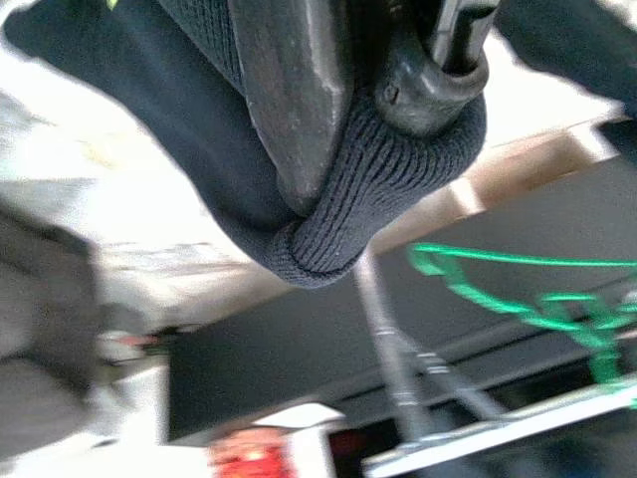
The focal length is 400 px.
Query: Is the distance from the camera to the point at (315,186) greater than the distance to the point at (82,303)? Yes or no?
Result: no
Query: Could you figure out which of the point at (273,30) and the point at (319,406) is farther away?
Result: the point at (319,406)
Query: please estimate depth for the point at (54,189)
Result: roughly 1041 millimetres
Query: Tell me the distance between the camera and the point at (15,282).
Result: roughly 849 millimetres
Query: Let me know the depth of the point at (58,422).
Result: roughly 879 millimetres
